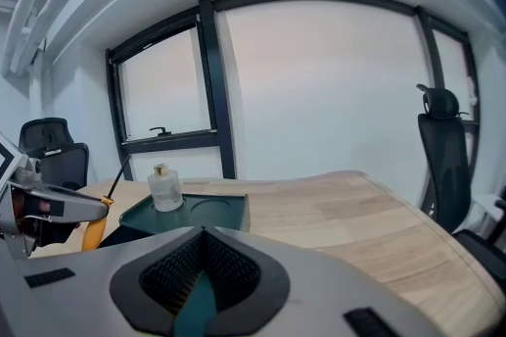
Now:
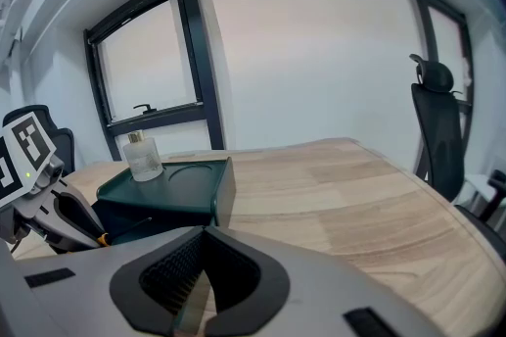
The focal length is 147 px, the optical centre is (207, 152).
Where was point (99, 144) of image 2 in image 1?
[112, 161]
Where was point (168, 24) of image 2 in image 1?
[187, 53]
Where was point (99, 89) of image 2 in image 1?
[117, 108]
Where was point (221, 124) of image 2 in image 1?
[233, 153]
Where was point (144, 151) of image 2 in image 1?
[168, 184]
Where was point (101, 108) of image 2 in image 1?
[117, 126]
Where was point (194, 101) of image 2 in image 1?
[208, 128]
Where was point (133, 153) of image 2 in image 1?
[158, 185]
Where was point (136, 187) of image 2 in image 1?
[157, 216]
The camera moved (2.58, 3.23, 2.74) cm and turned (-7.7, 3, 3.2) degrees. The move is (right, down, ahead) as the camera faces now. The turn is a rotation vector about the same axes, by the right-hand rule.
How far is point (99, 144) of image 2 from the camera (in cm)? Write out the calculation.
In image 1: (112, 161)
Lens distortion: too large to triangulate
Depth by eye ≈ 99.4 cm
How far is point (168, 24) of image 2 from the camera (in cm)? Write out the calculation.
In image 1: (187, 53)
Lens distortion: too large to triangulate
Depth by eye ≈ 71.5 cm
